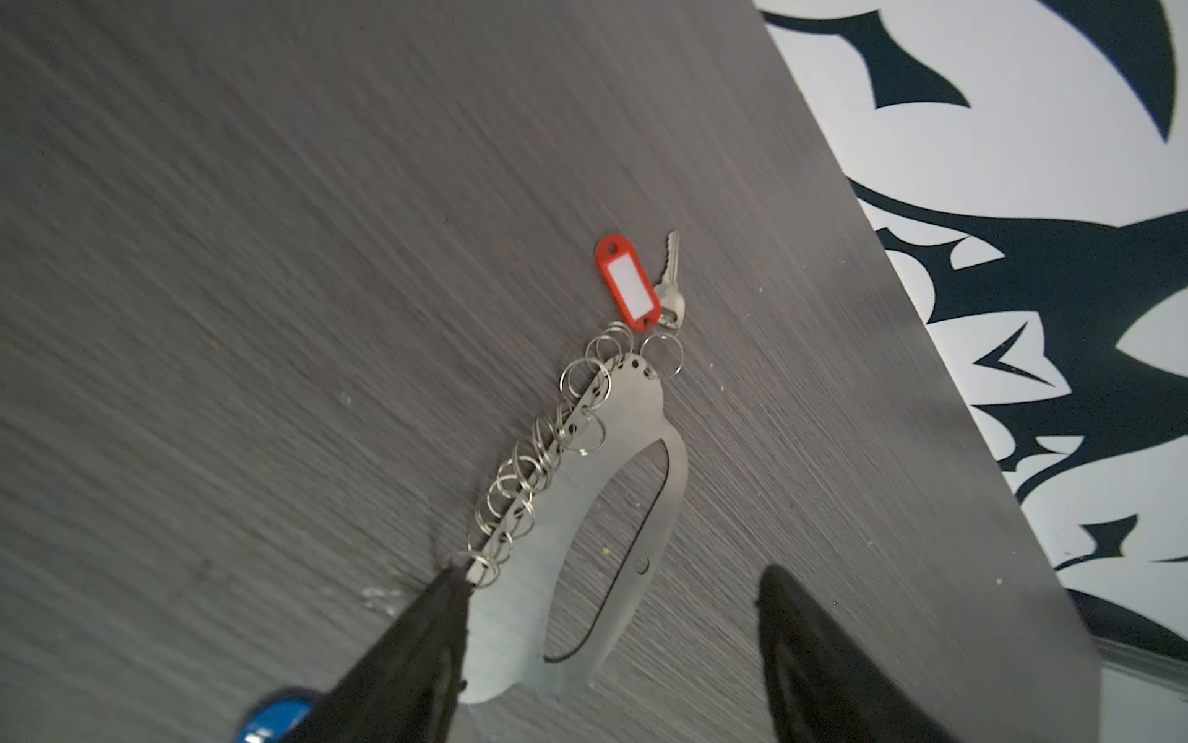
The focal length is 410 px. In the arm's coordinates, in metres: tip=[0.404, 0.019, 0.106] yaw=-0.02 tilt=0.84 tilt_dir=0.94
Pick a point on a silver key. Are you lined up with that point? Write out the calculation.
Silver key: at (666, 290)
Spot straight below the gripper: (484, 527)
Error right in the picture: about 0.095 m
Error up in the picture: about 0.110 m
Picture right, in the arm's axes = (cos(yaw), sin(yaw)) = (cos(-0.02), sin(-0.02)) = (1.000, -0.020)
Picture up, in the arm's axes = (-sin(yaw), cos(yaw)) = (0.020, 1.000)
Move = error right * picture right + error up * picture up = 0.095 * (1.000, -0.020) + 0.110 * (0.020, 1.000) = (0.097, 0.108) m
New position = tip + move = (0.404, 0.019) + (0.097, 0.108) = (0.501, 0.127) m
Distance to move = sqrt(0.097^2 + 0.108^2) = 0.145 m
Lined up (within 0.02 m)? 0.145 >= 0.02, so no
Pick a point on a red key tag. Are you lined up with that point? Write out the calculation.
Red key tag: at (616, 256)
Spot straight below the gripper: (484, 527)
Error right in the picture: about 0.059 m
Error up in the picture: about 0.119 m
Picture right, in the arm's axes = (cos(yaw), sin(yaw)) = (cos(-0.02), sin(-0.02)) = (1.000, -0.020)
Picture up, in the arm's axes = (-sin(yaw), cos(yaw)) = (0.020, 1.000)
Move = error right * picture right + error up * picture up = 0.059 * (1.000, -0.020) + 0.119 * (0.020, 1.000) = (0.061, 0.118) m
New position = tip + move = (0.404, 0.019) + (0.061, 0.118) = (0.465, 0.137) m
Distance to move = sqrt(0.061^2 + 0.118^2) = 0.133 m
Lined up (within 0.02 m)? 0.133 >= 0.02, so no
